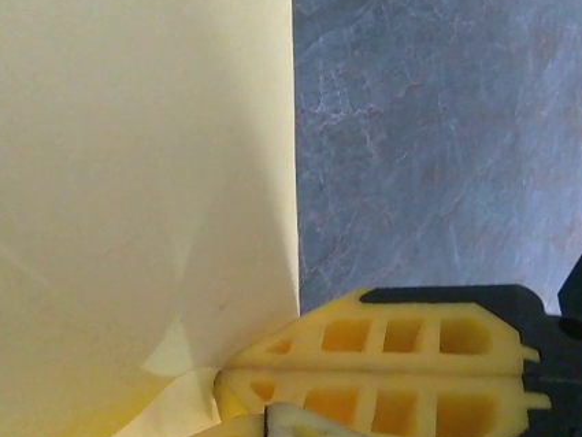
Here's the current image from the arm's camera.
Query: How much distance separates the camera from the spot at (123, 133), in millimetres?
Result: The spot at (123, 133) sits about 98 millimetres away.
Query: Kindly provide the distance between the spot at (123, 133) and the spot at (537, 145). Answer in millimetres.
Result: I'd say 280 millimetres.
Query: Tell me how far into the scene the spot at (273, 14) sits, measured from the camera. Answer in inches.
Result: Looks like 5 inches.
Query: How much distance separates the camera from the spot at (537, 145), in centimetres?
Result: The spot at (537, 145) sits about 32 centimetres away.
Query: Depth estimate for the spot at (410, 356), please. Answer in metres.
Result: It's about 0.11 metres away.
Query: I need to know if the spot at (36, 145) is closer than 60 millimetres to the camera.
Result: no
